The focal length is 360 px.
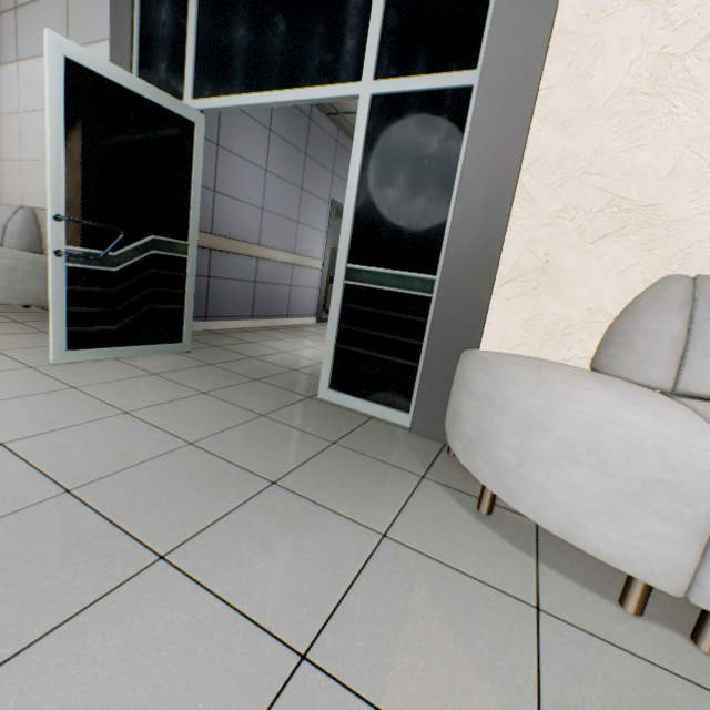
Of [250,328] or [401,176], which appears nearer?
[401,176]

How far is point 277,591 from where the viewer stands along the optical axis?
38.6 inches

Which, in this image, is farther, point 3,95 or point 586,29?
point 3,95

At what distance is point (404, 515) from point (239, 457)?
30.6 inches

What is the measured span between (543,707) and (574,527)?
49 cm

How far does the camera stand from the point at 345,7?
2.21m

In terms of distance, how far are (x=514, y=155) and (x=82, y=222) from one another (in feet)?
8.51

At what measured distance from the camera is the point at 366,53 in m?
2.15

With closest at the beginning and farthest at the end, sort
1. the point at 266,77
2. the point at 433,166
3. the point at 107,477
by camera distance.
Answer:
1. the point at 107,477
2. the point at 433,166
3. the point at 266,77

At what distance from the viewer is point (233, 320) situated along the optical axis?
4793 mm

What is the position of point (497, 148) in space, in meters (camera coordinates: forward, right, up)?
(1.83, 0.73, 1.07)

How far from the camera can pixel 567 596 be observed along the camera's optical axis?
1123 millimetres

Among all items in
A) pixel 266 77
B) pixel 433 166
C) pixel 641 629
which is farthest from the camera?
pixel 266 77

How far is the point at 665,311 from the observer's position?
1.46 metres

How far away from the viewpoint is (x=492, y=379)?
1.42 metres

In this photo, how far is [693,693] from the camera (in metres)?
0.88

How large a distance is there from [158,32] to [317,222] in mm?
3240

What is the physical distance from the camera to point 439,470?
70.7 inches

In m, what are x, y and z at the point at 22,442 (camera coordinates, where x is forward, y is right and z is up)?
(1.48, -1.39, -0.36)

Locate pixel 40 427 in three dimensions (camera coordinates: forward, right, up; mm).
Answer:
(1613, -1429, -330)

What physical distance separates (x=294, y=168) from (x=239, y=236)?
1492 millimetres

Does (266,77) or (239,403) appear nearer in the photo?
(239,403)

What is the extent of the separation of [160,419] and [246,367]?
3.98 feet
